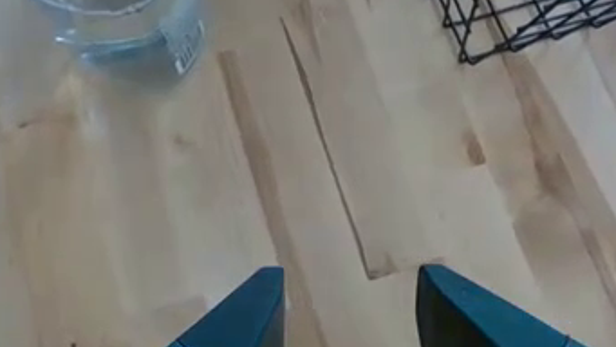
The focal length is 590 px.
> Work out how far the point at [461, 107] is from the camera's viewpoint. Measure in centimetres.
Somewhere near 35.2 cm.
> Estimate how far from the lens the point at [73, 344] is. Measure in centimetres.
Approximately 30.7 cm.
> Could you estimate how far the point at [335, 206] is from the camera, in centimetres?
33.3 cm from the camera.
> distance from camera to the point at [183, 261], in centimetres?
It's about 32.2 cm away.
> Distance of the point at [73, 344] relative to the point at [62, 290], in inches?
~1.2 in
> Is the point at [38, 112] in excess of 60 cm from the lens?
no
